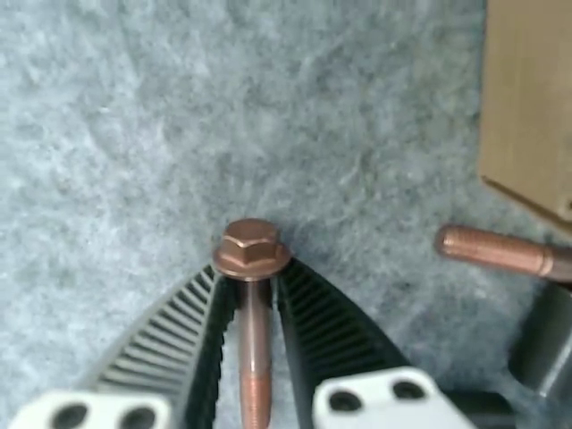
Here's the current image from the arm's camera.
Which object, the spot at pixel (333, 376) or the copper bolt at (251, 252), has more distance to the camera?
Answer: copper bolt at (251, 252)
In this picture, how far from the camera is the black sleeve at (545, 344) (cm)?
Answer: 11.6
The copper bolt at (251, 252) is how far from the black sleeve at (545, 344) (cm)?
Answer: 8.9
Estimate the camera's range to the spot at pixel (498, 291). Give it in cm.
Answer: 12.5
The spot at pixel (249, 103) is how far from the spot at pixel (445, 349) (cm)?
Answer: 9.9
